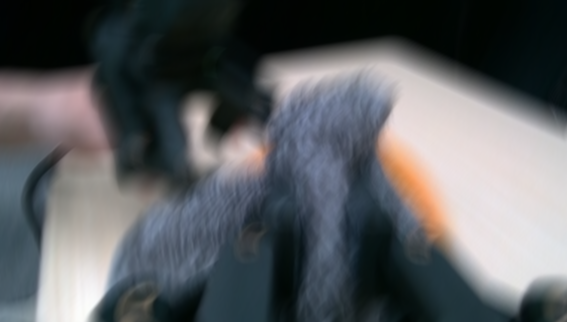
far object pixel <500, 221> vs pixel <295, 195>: pixel <500, 221>
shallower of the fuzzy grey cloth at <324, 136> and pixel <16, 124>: the fuzzy grey cloth at <324, 136>
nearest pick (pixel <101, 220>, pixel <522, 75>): pixel <101, 220>
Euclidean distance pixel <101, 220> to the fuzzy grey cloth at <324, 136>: 25.6 centimeters
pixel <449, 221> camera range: 28.7 centimeters
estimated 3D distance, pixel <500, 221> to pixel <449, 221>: 4.7 centimeters
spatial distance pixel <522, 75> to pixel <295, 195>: 167.2 centimeters
